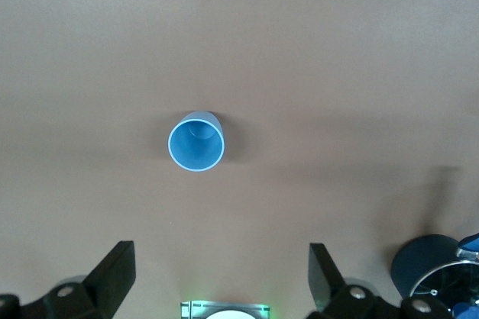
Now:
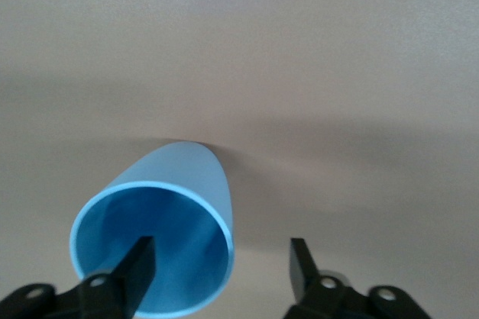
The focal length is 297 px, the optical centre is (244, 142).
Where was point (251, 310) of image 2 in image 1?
[240, 196]
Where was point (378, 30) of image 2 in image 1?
[281, 54]
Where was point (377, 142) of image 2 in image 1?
[289, 104]
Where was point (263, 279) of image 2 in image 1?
[244, 178]
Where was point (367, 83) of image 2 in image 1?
[280, 77]
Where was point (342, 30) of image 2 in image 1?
[265, 56]
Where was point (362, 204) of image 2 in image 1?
[287, 134]
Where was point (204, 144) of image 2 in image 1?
[209, 112]
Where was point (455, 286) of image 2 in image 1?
[340, 173]
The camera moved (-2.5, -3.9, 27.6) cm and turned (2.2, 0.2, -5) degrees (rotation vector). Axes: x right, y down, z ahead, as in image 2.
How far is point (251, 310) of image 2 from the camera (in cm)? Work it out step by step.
Same point in image 1: (240, 196)
Lens distortion: small
With the camera's turn undone = (240, 196) rotated by (-2.2, -0.2, 5) degrees = (234, 207)
Disparity in y = 207 - 310 = -103 px
Pixels from centre = 207 - 142 = 65 px
Depth = (focal length * move down - pixels from centre * move ahead) / disparity = (297 * (-3.9) - 65 * 27.6) / (-103) = (-1158.3 - 1794) / (-103) = -2952.3 / (-103) = 28.7 cm
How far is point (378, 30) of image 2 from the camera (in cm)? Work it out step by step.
Same point in image 1: (281, 54)
Lens distortion: small
With the camera's turn undone = (281, 54) rotated by (-2.2, -0.2, 5) degrees = (287, 70)
Disparity in x = 287 - 378 = -91 px
Pixels from centre = 287 - 244 = 43 px
Depth = (focal length * move right - pixels from centre * move ahead) / disparity = (297 * (-2.5) - 43 * 27.6) / (-91) = (-742.5 - 1186.8) / (-91) = -1929.3 / (-91) = 21.2 cm
